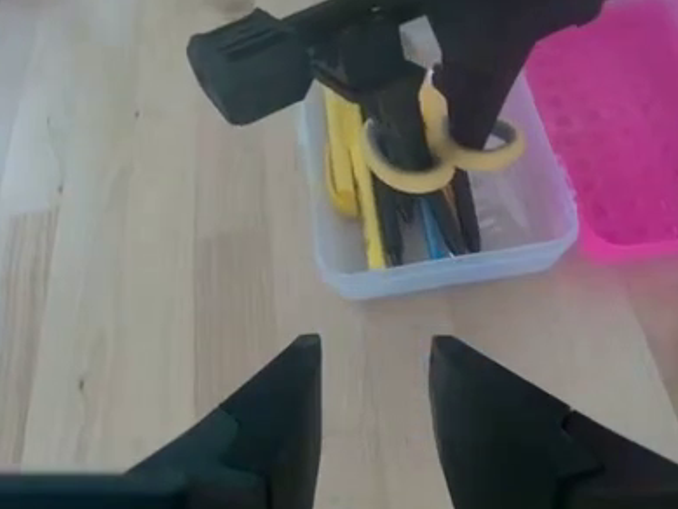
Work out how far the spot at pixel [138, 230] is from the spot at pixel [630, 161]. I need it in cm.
I get 30.1 cm.
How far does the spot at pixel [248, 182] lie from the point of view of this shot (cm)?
I'd estimate 36.7 cm.
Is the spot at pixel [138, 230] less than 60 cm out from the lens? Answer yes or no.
Yes
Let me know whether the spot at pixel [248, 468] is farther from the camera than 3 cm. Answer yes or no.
Yes
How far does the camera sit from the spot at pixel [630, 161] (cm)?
Roughly 34.1 cm.
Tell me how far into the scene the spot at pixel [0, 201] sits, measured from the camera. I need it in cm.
The camera is 38.2 cm from the spot at pixel [0, 201].
